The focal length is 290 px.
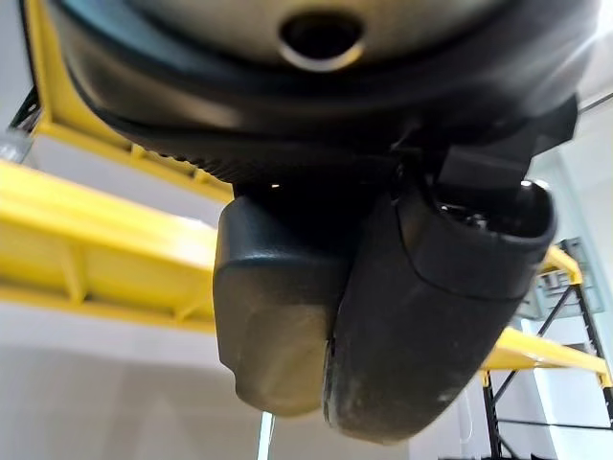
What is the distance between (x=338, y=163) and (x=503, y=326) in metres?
0.051

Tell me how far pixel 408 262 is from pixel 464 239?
0.037 feet

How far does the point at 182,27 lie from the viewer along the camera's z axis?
40 millimetres

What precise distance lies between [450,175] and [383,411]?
0.210ft

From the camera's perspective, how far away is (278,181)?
0.267ft

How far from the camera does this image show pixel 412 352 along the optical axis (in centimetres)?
6.9

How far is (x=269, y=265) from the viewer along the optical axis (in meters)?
0.073

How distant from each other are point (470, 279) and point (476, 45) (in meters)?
0.040

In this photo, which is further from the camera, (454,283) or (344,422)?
(344,422)

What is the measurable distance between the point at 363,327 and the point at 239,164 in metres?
0.050

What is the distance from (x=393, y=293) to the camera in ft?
0.208

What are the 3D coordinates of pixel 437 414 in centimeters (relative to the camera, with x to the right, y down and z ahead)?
(3.2, 4.6, 7.8)

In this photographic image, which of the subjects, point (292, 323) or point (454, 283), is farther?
point (292, 323)

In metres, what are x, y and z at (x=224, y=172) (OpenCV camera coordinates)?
(-0.024, -0.019, 0.075)

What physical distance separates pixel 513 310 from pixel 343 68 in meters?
0.059

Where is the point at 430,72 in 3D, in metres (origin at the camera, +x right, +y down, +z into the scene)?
(0.019, -0.029, 0.049)

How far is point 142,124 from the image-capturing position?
0.054 metres

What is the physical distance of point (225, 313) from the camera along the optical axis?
0.085m

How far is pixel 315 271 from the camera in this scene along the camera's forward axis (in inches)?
2.93

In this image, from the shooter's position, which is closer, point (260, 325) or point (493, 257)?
point (493, 257)

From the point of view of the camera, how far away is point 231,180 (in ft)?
0.265
